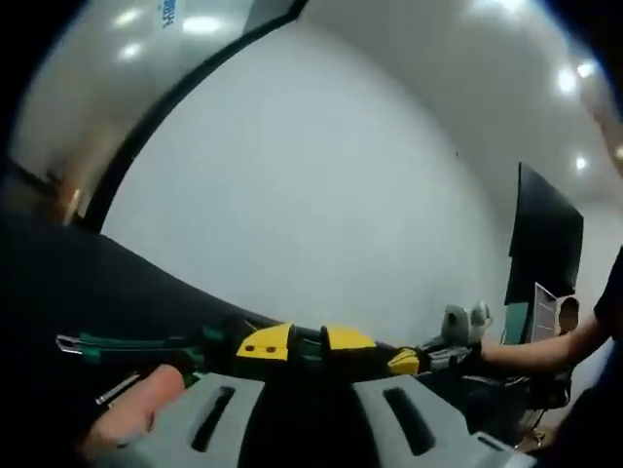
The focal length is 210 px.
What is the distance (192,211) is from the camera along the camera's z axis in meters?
0.548

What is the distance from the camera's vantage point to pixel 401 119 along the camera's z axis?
3.348 ft

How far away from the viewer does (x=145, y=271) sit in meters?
0.362

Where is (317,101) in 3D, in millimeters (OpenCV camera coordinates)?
(7, -576, 779)

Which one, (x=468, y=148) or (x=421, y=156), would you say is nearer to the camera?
(x=421, y=156)

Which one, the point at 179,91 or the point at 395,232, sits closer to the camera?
the point at 179,91

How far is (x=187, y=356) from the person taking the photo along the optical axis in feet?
0.448

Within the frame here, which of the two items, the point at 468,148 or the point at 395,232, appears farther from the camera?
the point at 468,148

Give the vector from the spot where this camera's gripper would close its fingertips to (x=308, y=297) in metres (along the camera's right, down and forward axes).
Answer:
(-0.026, 0.174, 0.564)

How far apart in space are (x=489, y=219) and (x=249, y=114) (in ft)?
7.258

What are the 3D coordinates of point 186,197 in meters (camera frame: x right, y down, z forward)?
(-0.402, -0.109, 0.541)

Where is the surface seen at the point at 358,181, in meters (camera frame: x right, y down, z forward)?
(0.176, -0.211, 0.826)

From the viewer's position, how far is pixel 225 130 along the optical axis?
1.989ft

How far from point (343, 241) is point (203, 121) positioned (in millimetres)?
682

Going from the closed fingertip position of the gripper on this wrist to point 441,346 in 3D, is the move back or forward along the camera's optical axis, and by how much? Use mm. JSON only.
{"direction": "forward", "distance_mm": 149}

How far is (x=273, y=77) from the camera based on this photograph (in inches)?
27.39

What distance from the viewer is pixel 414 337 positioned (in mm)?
921

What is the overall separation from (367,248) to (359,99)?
750 mm

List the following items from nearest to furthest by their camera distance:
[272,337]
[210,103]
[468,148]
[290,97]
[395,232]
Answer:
[272,337], [210,103], [290,97], [395,232], [468,148]

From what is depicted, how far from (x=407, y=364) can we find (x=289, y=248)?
20.06 inches

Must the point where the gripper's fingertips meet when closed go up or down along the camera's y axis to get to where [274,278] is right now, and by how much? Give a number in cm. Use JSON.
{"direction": "down", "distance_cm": 9.6}

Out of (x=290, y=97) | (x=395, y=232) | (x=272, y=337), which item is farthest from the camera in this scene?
(x=395, y=232)

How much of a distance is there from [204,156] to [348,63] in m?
0.987

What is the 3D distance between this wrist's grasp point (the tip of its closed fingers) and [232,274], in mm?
534

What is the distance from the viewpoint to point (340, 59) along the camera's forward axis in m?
0.879

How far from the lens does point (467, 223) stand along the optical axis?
125.5 centimetres

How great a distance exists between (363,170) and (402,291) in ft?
1.913
